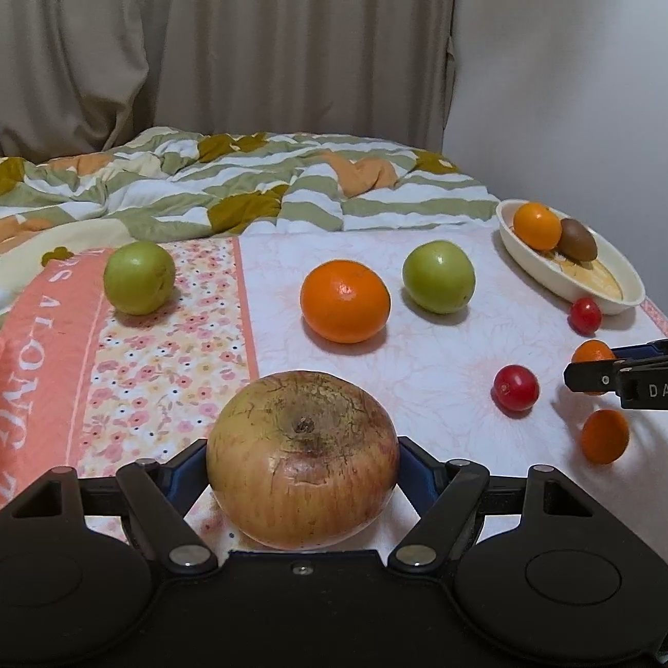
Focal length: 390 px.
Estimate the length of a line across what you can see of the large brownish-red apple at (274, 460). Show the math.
True size: about 6.6 cm
Opposite edges: (206, 460), (398, 460)
Size in pixels = 398 - 206 = 192 px
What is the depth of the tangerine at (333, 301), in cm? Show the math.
True size: about 5.7 cm
Opposite edges: (300, 301), (390, 301)
Size in pixels = 390 - 300 = 90 px
Depth = focal length * true size / size in pixels = 390 * 5.7 / 90 = 24.7 cm
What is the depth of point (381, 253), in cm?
33.3
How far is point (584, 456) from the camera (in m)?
0.200
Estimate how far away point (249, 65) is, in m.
1.045
